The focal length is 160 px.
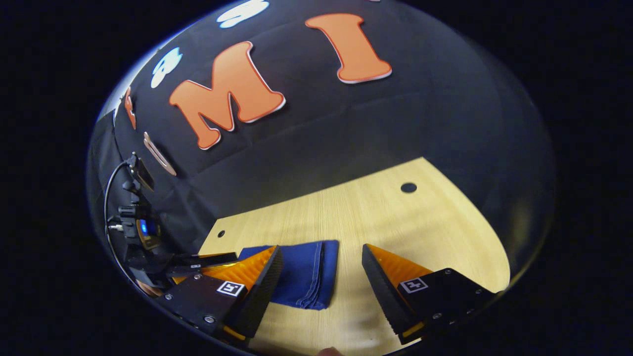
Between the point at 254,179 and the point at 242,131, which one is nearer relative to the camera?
the point at 242,131

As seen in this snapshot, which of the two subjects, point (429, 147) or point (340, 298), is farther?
point (429, 147)

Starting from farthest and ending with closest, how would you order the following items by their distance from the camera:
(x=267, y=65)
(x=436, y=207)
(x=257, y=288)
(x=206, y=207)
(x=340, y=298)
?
(x=206, y=207), (x=436, y=207), (x=267, y=65), (x=340, y=298), (x=257, y=288)

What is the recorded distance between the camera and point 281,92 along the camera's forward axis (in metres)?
0.348

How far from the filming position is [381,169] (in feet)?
1.907

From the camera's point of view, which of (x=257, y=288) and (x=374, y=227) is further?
(x=374, y=227)

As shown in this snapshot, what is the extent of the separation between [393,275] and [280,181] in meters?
0.550

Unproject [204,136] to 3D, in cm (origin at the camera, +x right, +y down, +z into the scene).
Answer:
(-37.9, -17.4, 41.2)

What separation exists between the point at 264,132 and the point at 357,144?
0.971 ft

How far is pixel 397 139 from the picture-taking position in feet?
1.607

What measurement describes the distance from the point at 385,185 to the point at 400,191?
66 millimetres

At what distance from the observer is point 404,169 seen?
54.3 centimetres

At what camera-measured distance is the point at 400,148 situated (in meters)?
0.518

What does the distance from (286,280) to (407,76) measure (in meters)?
0.734

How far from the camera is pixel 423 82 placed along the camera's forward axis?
320 mm

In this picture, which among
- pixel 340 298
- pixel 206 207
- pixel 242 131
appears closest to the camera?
pixel 340 298

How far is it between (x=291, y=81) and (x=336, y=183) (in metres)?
0.438

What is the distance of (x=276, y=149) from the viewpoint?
485 mm

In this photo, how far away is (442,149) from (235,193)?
918 millimetres

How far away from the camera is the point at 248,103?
14.04 inches

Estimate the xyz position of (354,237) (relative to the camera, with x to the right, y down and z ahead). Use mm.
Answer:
(98, 166, 391)

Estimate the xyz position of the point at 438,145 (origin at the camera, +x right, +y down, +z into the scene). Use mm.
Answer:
(493, -171, 494)

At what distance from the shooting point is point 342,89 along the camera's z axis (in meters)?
0.358
